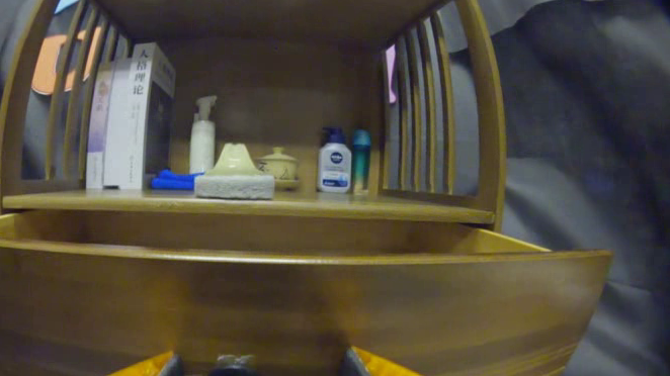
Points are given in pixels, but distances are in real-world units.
need distance the spot at 213,188 to the spot at 109,51
Tell me briefly.
roughly 43.7 centimeters
need distance the spot at 341,300 to the spot at 31,254
Tell me briefly.
roughly 15.2 centimeters
need distance the spot at 465,17 to the spot at 503,49
Tell me briefly.
roughly 69.7 centimeters
Which of the spot at 465,17 or the spot at 341,300 is the shorter distance from the camera? Tell me briefly.
I'd say the spot at 341,300.
Give me the depth of the spot at 31,254. Tell me briefly.
It's roughly 10.0 centimeters from the lens.
